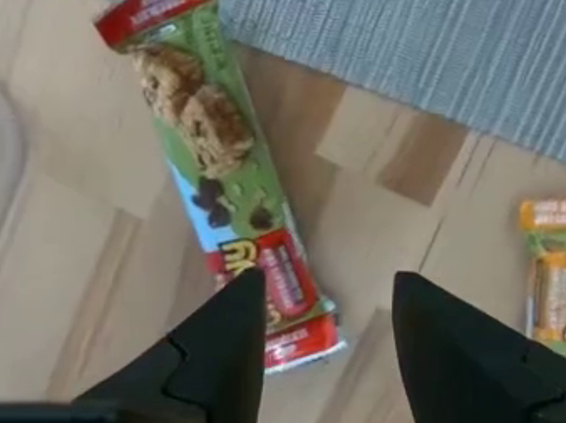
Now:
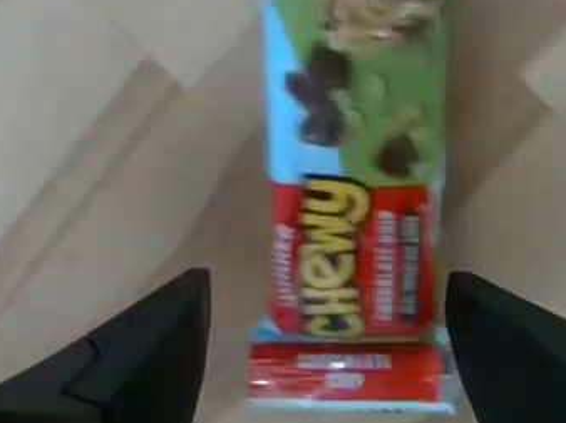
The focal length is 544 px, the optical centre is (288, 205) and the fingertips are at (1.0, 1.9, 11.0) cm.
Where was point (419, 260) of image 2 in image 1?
[294, 268]
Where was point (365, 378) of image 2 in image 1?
[296, 346]
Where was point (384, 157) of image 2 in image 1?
[254, 222]
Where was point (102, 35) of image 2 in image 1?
[91, 206]
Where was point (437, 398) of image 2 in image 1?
[338, 342]
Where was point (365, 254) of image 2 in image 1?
[266, 275]
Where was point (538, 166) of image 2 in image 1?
[345, 197]
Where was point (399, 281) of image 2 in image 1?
[289, 283]
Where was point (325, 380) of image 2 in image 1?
[275, 355]
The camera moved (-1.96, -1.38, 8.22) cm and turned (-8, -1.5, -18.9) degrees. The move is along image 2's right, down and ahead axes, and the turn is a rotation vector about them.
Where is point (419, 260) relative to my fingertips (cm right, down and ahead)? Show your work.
Match in image 1: (294, 268)
Lens distortion: small
Without the rotation = (294, 268) rotated by (8, 1.5, 18.9) degrees = (300, 194)
Disparity in x = 300 - 419 = -119 px
Pixels from centre = 300 - 288 = 12 px
Depth = (focal length · move right - pixels from centre · move ahead) / disparity = (544 · (-1.96) - 12 · 8.22) / (-119) = (-1066.24 - 98.64) / (-119) = -1164.88 / (-119) = 9.8 cm
Right of the camera = (x - centre x) · depth / focal length = (419 - 288) · 9.8 / 544 = 2.4 cm
Down from the camera = (y - centre y) · depth / focal length = (260 - 205) · 9.8 / 544 = 1.0 cm
Offset = (right, down, depth) - fingertips = (2.4, 1.0, 9.8) - (1.0, 1.9, 11.0) = (1.4, -0.9, -1.2) cm
Between the fingers? maybe
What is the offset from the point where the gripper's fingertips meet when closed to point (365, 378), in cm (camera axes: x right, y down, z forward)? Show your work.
Match in image 1: (296, 346)
Lens distortion: small
Without the rotation = (296, 346) rotated by (8, 1.5, 18.9) degrees = (277, 266)
Disparity in y = 266 - 378 = -112 px
Pixels from centre = 266 - 205 = 61 px
Depth = (focal length · move down - pixels from centre · move ahead) / disparity = (544 · (-1.38) - 61 · 8.22) / (-112) = (-750.72 - 501.42) / (-112) = -1252.14 / (-112) = 11.2 cm
Right of the camera = (x - centre x) · depth / focal length = (365 - 288) · 11.2 / 544 = 1.6 cm
Down from the camera = (y - centre y) · depth / focal length = (378 - 205) · 11.2 / 544 = 3.6 cm
Offset = (right, down, depth) - fingertips = (1.6, 3.6, 11.2) - (1.0, 1.9, 11.0) = (0.6, 1.7, 0.2) cm
Between the fingers? maybe
